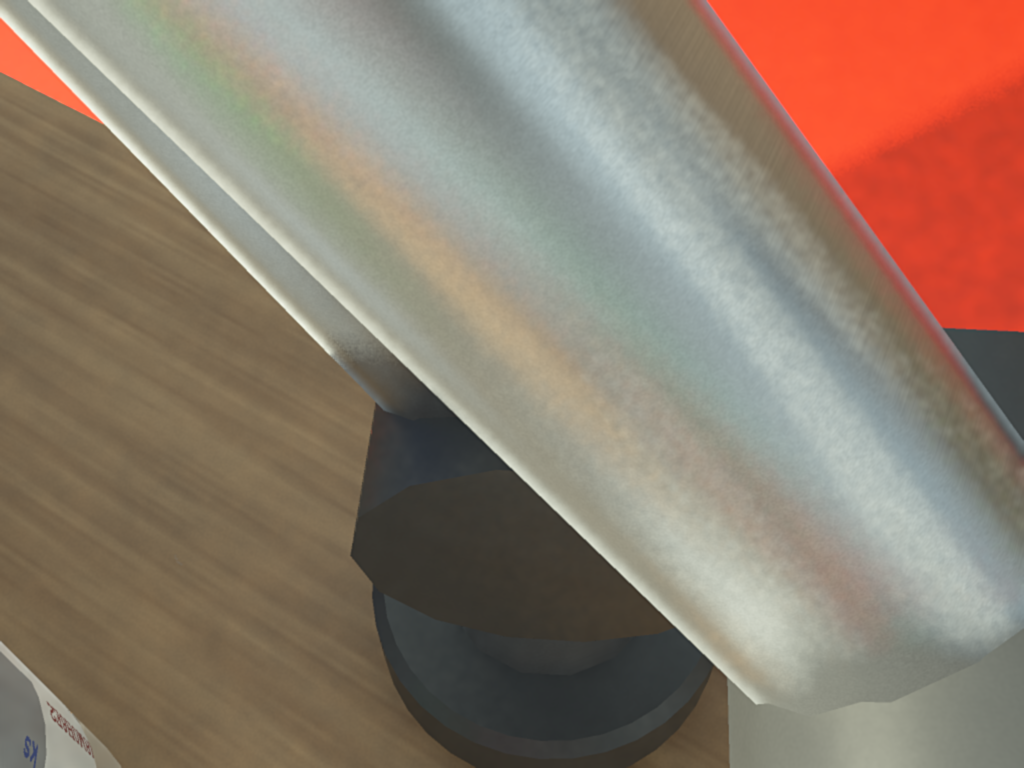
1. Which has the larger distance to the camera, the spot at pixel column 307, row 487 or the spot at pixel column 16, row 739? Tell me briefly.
The spot at pixel column 307, row 487 is farther.
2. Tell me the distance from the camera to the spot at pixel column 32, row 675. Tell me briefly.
It's roughly 313 millimeters from the lens.
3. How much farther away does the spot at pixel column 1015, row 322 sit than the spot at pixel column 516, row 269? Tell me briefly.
By about 1229 millimeters.
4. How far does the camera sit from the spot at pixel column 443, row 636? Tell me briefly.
I'd say 358 millimeters.
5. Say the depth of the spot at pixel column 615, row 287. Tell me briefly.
145 millimeters from the camera.
